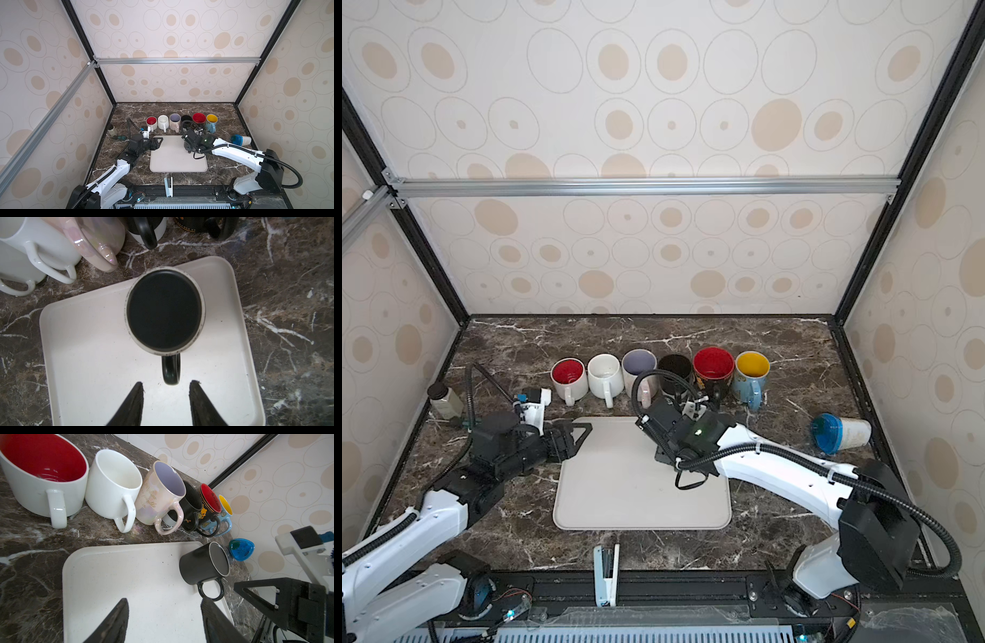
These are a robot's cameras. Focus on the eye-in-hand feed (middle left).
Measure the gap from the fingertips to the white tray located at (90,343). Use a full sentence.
The white tray located at (90,343) sits 21cm from the gripper's fingertips.
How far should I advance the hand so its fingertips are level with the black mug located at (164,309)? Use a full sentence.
The black mug located at (164,309) lies ahead of the gripper tips, along the gripper axis, by 4cm.
